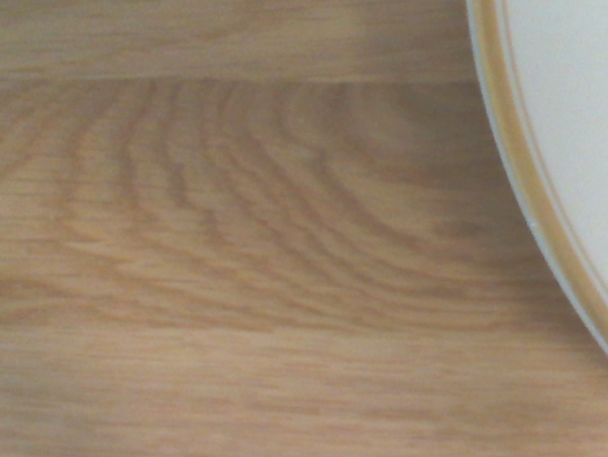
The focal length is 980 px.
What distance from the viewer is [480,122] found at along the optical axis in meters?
0.197

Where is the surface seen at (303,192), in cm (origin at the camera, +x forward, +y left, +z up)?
(19.9, 0.0, 0.7)

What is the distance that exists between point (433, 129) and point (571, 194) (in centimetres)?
3.5

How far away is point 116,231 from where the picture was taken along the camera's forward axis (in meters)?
0.201

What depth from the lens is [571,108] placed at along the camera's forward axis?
0.573 feet

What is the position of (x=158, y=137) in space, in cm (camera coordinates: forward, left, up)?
(20.2, 2.9, 1.8)

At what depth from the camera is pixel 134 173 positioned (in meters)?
0.202

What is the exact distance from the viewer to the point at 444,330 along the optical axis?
194 mm

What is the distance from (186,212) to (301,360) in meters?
0.038

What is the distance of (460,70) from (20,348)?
0.105m

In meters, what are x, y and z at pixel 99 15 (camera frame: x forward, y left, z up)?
(0.205, 0.041, 0.043)

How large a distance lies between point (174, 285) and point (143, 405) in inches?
0.98

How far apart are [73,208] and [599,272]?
10.4cm

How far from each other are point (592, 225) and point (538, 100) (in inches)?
0.95

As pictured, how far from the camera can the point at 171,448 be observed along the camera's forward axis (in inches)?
7.77

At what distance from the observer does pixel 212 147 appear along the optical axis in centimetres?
20.1

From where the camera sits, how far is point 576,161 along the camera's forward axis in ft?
0.570

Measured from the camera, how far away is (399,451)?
19.3 cm
